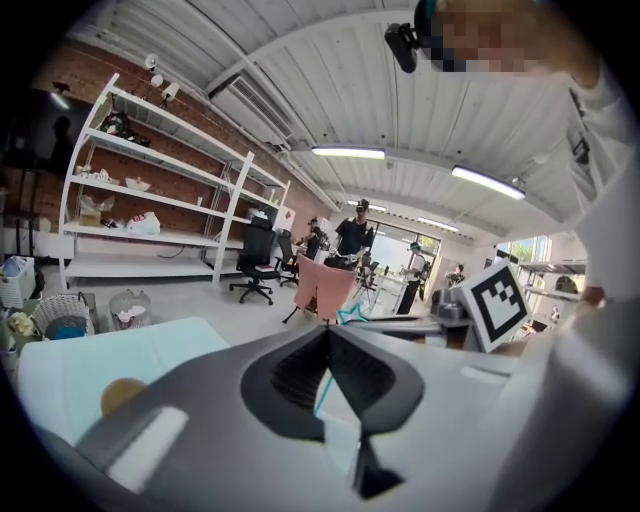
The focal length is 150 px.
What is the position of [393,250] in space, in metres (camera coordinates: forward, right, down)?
(4.494, 2.245, -0.161)

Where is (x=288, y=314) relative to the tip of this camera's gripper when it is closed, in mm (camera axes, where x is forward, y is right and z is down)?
(1773, -450, 722)

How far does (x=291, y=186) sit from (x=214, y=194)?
1.999m

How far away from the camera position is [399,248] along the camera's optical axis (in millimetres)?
4439

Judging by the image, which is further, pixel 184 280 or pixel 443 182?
pixel 443 182

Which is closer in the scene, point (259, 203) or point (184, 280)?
point (184, 280)

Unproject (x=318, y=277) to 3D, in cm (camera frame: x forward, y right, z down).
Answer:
(143.4, -3.5, 21.1)

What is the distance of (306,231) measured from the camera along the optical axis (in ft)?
15.878

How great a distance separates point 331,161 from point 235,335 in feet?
11.473

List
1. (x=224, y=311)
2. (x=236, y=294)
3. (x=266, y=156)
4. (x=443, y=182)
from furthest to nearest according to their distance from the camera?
(x=266, y=156)
(x=443, y=182)
(x=236, y=294)
(x=224, y=311)

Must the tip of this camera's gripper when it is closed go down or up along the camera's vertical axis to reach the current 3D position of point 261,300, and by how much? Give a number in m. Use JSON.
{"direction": "down", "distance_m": 0.575}

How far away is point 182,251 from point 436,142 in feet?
13.066

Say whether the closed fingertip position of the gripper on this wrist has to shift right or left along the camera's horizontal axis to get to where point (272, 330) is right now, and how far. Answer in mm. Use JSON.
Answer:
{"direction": "left", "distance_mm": 534}

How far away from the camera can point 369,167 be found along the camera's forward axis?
9.172 feet

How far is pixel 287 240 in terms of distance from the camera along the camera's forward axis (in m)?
3.047

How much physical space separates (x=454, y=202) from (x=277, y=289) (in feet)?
13.660

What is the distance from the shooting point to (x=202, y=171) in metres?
1.339

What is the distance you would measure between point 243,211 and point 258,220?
0.705 m

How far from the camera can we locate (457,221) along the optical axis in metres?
3.124

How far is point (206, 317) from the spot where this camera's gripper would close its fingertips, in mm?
1697

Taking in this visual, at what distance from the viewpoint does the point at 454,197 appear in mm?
2482

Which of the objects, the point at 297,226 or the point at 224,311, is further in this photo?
the point at 297,226

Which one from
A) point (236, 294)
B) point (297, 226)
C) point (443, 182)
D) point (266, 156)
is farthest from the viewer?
point (297, 226)

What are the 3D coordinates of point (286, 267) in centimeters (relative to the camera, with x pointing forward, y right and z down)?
(285.4, -68.7, 23.0)

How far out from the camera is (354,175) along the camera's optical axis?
3.354 metres

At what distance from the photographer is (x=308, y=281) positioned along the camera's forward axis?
152.5 centimetres

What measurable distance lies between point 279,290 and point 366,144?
2885 millimetres
